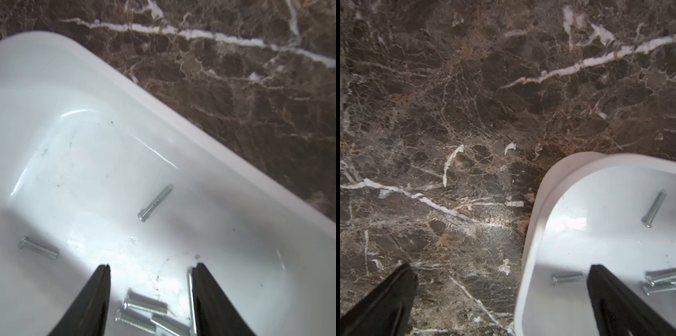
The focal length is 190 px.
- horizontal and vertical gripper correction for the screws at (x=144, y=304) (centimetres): left 0 and down 6
